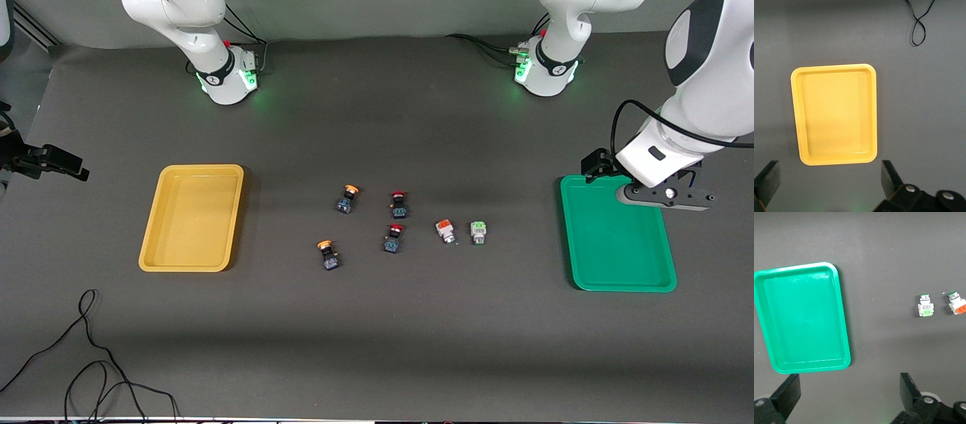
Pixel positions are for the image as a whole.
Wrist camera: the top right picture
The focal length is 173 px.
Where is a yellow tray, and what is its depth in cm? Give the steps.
Position in the image: (835, 115)
Edge pixels: (832, 65), (838, 163)
Size in pixels = √((838 − 832)² + (163 − 65)²) = 98 px
Real size ≈ 33.3 cm
Depth = focal length × real size ÷ size in pixels = 173 × 33.3 ÷ 98 = 58.8 cm
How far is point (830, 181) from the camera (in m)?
0.641
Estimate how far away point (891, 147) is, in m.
0.610
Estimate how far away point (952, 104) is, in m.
0.577
